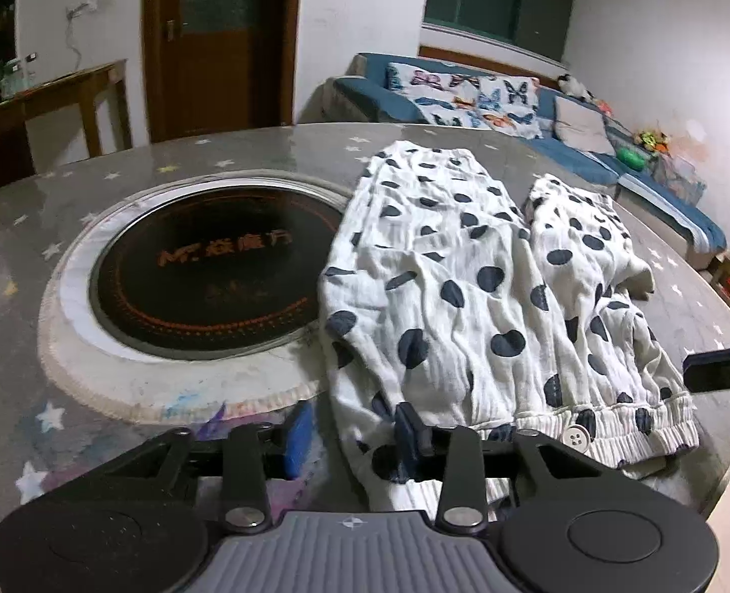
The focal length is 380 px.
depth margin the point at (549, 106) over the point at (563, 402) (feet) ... 7.1
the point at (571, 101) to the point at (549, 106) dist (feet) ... 0.8
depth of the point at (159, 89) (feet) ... 5.5
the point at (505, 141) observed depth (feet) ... 2.2
